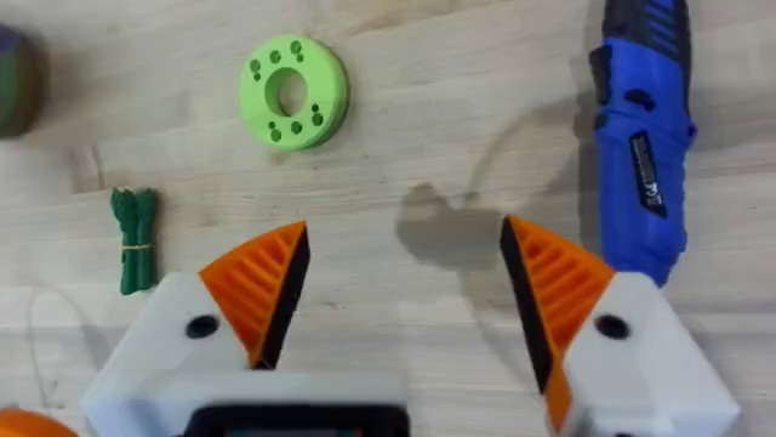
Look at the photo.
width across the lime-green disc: 9.1 centimetres
